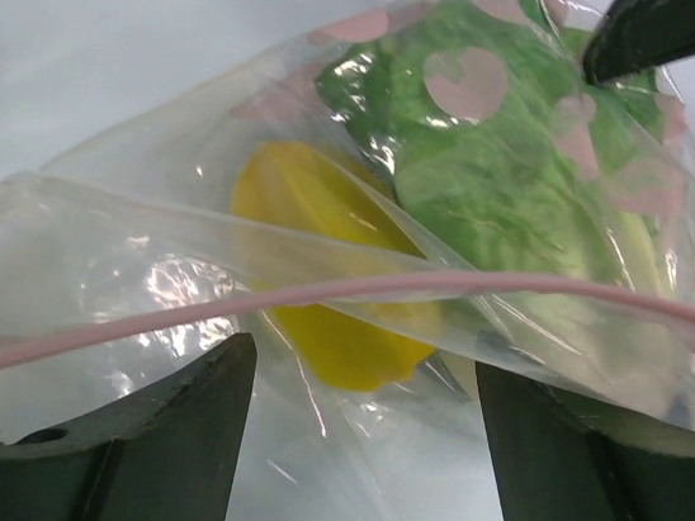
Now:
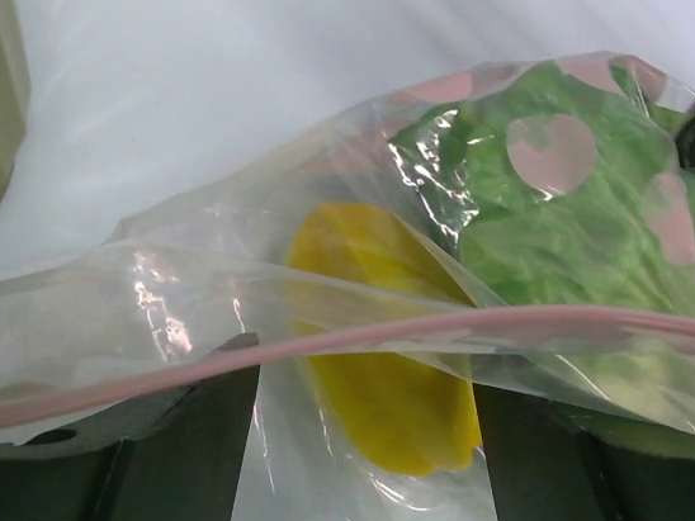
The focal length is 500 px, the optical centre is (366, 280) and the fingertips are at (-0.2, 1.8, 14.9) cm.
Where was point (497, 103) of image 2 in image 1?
[414, 34]
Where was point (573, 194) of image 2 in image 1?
[491, 118]
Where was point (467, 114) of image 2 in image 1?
[386, 47]
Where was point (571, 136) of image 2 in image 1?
[483, 68]
